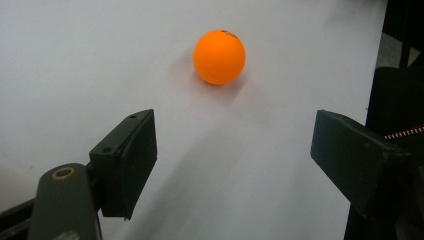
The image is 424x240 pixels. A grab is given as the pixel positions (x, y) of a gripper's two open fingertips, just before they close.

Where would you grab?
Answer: [[176, 53], [254, 89]]

